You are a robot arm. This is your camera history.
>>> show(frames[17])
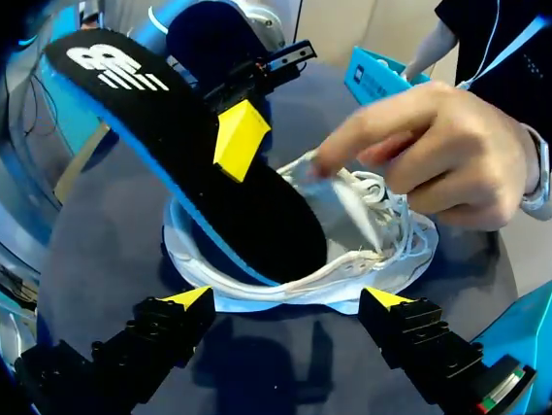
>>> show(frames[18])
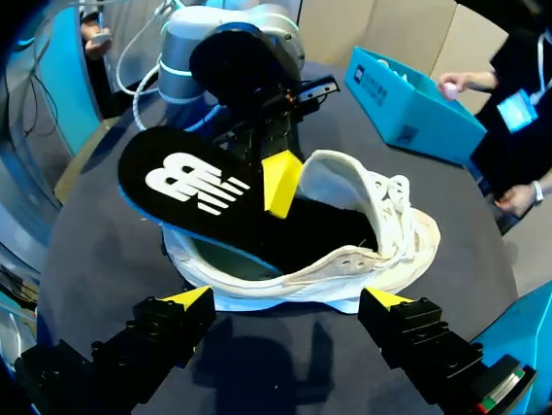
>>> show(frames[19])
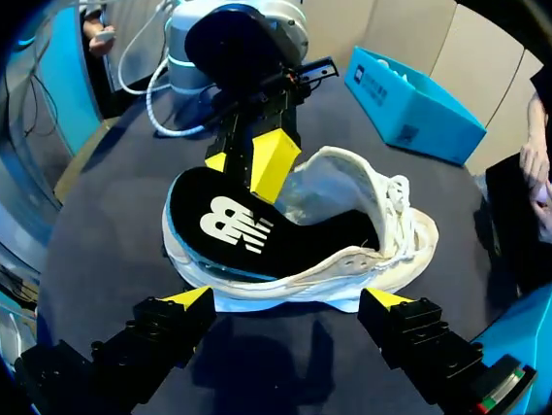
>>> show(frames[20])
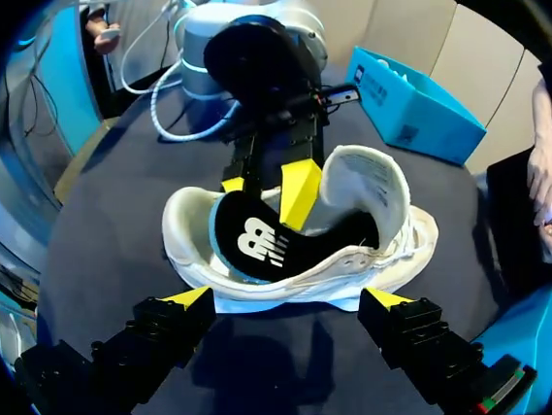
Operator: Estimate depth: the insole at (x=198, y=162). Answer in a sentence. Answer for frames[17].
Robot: The camera is separated from the insole at (x=198, y=162) by 8.4 cm.
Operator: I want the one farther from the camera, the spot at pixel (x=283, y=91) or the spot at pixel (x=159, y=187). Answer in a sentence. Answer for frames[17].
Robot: In terms of distance to the camera, between the spot at pixel (x=283, y=91) and the spot at pixel (x=159, y=187) the larger belongs to the spot at pixel (x=283, y=91).
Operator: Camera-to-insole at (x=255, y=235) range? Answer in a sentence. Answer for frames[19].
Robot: Looking through the camera, the insole at (x=255, y=235) is about 12.5 cm away.
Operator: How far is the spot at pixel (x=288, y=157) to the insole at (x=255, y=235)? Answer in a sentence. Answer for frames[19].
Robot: The Euclidean distance from the spot at pixel (x=288, y=157) to the insole at (x=255, y=235) measures 5.2 cm.
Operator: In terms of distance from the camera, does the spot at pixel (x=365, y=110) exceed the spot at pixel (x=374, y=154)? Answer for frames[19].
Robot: yep
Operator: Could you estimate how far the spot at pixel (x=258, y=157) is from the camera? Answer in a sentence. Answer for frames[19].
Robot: From the lens, the spot at pixel (x=258, y=157) is about 11.9 cm away.
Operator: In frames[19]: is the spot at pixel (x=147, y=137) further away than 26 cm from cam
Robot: yep
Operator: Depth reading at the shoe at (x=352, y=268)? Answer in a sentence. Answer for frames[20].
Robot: The estimated depth of the shoe at (x=352, y=268) from the camera is 11.9 cm.
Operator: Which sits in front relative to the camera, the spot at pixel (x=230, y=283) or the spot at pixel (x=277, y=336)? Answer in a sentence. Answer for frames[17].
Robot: Out of the spot at pixel (x=230, y=283) and the spot at pixel (x=277, y=336), closest to the camera is the spot at pixel (x=230, y=283).
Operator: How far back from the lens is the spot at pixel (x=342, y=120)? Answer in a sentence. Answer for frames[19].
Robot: From where the picture was taken, the spot at pixel (x=342, y=120) is about 40.6 cm away.
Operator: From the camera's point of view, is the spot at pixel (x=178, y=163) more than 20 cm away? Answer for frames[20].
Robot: yep
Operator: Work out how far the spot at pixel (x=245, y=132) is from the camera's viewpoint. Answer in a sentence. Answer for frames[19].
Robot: The spot at pixel (x=245, y=132) lies at roughly 16.1 cm from the camera.
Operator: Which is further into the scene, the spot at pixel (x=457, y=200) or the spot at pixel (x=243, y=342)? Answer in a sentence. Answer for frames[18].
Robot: Of the spot at pixel (x=457, y=200) and the spot at pixel (x=243, y=342), the one sitting further away is the spot at pixel (x=457, y=200).
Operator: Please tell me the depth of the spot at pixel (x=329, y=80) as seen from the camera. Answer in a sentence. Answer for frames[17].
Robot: Seen from the camera, the spot at pixel (x=329, y=80) lies at a depth of 56.3 cm.
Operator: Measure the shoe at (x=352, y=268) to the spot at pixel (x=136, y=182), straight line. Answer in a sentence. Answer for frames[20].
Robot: The direct distance between the shoe at (x=352, y=268) and the spot at pixel (x=136, y=182) works out to 31.5 cm.
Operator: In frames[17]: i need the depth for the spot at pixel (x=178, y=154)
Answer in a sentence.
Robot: Seen from the camera, the spot at pixel (x=178, y=154) lies at a depth of 7.3 cm.
